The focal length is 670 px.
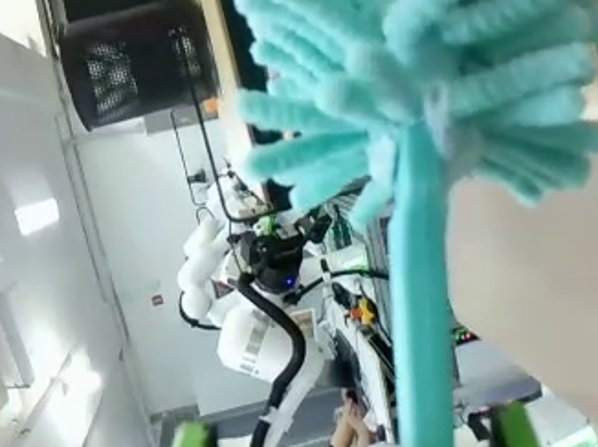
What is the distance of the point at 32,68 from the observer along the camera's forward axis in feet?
15.995

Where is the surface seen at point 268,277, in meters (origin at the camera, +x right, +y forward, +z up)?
(-0.047, 1.035, -0.084)

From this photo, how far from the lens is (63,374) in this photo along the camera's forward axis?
397.2 cm

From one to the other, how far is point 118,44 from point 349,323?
7.850 feet

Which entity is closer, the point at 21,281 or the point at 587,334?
the point at 587,334

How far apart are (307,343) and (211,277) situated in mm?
1392

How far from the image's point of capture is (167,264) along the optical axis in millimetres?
5914

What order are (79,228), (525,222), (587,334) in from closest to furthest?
1. (587,334)
2. (525,222)
3. (79,228)

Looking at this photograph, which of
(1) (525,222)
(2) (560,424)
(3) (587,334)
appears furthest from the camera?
(2) (560,424)

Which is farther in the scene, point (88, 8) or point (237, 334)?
point (88, 8)

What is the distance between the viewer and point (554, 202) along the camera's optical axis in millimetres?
697

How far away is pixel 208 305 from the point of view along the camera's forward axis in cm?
237.4

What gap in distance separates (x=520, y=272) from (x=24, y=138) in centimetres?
423.7

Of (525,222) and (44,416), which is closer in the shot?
(525,222)

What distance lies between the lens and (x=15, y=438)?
9.820 feet

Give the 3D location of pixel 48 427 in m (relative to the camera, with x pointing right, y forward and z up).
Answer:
(-1.414, 3.469, -1.152)

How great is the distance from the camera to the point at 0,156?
12.484ft

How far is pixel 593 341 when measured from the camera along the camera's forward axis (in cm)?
66.9

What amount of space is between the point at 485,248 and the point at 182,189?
5097 mm

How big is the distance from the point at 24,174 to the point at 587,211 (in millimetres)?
4162

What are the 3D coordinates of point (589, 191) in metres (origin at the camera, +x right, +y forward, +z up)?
(0.287, 0.617, 0.034)

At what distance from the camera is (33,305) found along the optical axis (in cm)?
380.4

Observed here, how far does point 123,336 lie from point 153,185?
1407 millimetres
